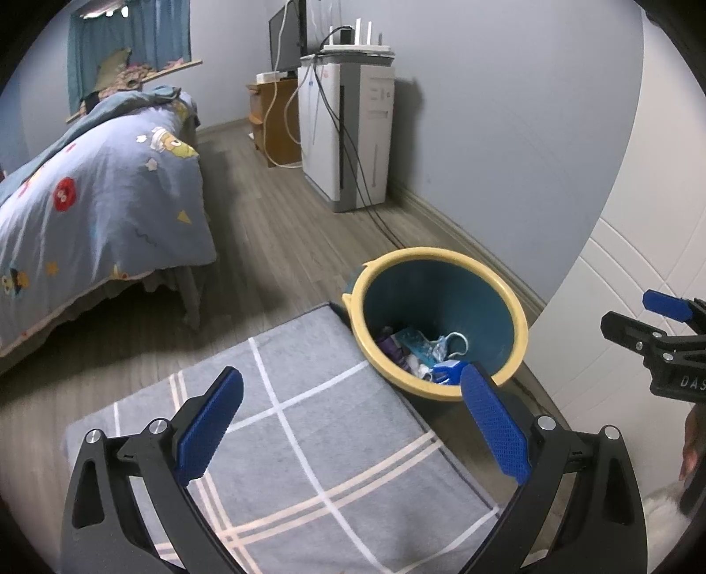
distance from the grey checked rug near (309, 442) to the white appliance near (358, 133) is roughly 89.8cm
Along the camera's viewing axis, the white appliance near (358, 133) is 81.5cm out.
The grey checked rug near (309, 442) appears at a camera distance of 26.6cm.
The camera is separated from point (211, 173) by 136.7cm.
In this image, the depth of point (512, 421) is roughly 6.7cm.
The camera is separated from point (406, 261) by 43.7cm.
